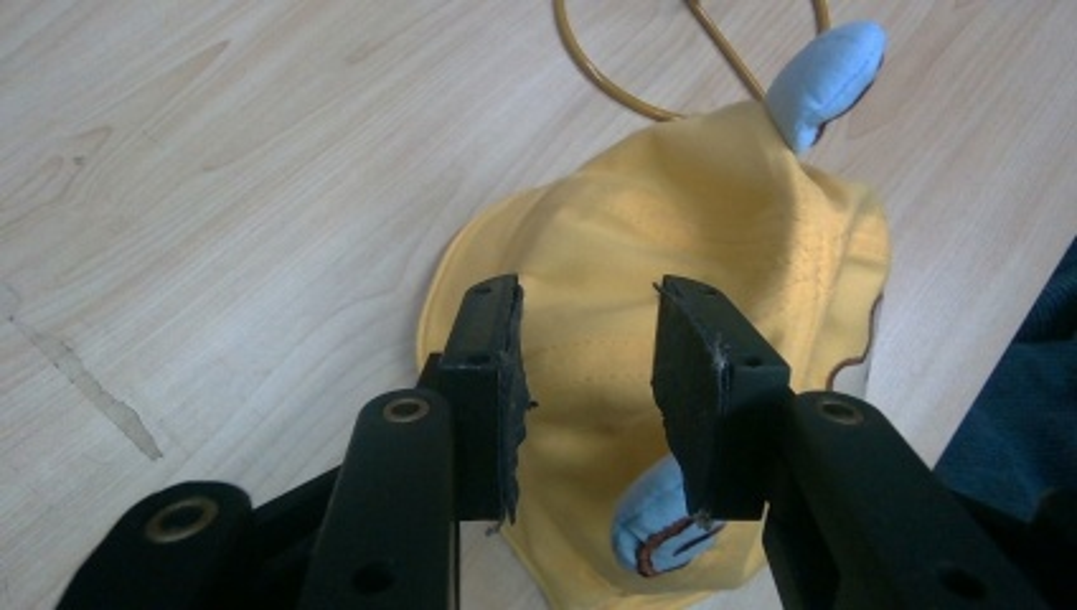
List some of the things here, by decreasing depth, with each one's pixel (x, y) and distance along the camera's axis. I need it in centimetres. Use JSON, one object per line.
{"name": "tan cable", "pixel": [582, 62], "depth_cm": 29.9}
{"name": "yellow fabric hat", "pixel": [717, 199], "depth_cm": 17.0}

